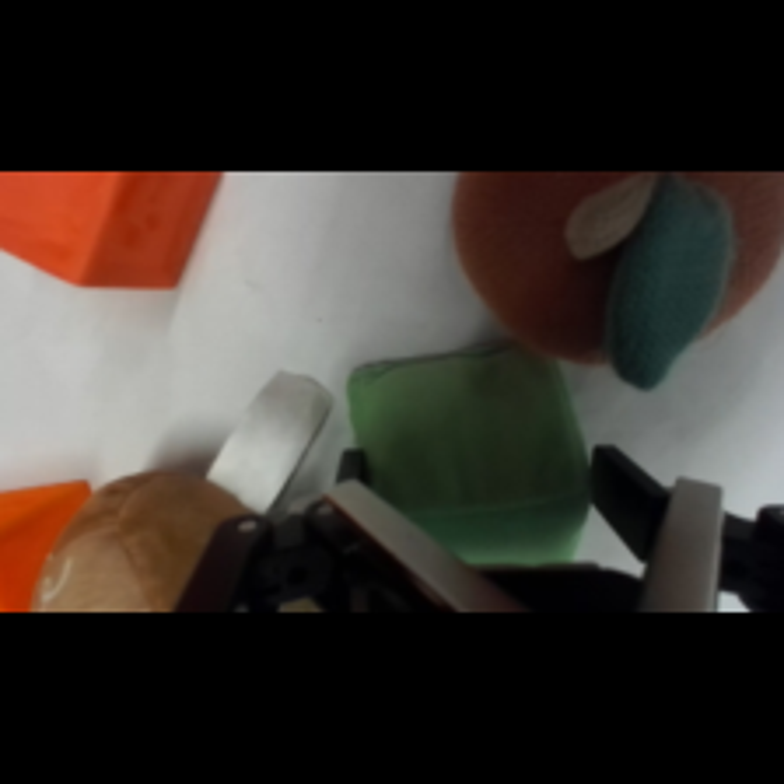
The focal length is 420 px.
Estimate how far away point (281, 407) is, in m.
0.155
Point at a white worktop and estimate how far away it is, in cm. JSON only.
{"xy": [323, 288], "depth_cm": 16.5}
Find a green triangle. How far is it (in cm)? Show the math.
Pixel: (470, 453)
Endpoints: (370, 477), (581, 444)
Apparent span = sqrt((581 - 370)**2 + (477 - 444)**2) = 214 px
Physical span ~ 7.4 cm
Depth = focal length * physical span / apparent span = 420 * 7.4 / 214 = 14.5 cm
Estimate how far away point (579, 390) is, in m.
0.172
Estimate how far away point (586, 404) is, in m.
0.173
